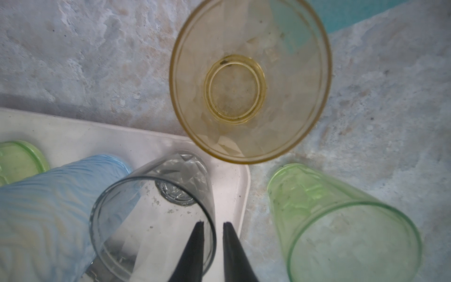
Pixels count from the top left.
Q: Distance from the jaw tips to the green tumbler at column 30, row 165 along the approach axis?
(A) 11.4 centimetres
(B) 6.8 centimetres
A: (B) 6.8 centimetres
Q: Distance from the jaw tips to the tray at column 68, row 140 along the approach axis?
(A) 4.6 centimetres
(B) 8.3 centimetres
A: (B) 8.3 centimetres
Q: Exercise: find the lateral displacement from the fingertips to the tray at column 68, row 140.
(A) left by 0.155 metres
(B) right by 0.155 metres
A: (A) left by 0.155 metres
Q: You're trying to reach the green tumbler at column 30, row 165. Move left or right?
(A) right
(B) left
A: (B) left
